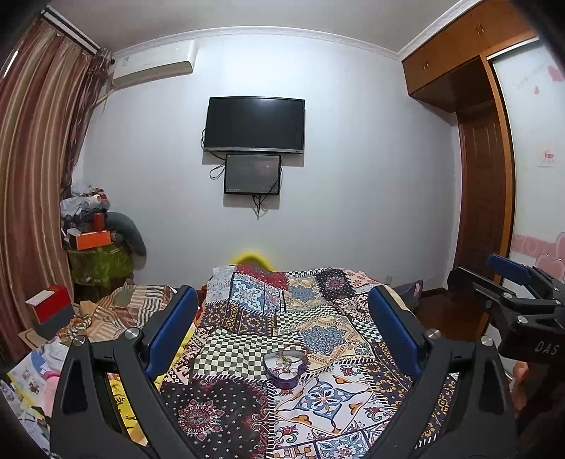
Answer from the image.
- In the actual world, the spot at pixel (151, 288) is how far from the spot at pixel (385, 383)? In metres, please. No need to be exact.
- 1.15 metres
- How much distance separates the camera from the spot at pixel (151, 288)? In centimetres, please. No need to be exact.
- 99 centimetres
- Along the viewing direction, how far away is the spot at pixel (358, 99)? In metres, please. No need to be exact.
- 1.55 metres
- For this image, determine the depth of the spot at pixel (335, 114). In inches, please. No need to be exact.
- 61 inches
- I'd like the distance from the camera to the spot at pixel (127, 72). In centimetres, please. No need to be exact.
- 117 centimetres
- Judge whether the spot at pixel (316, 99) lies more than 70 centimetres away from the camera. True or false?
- true
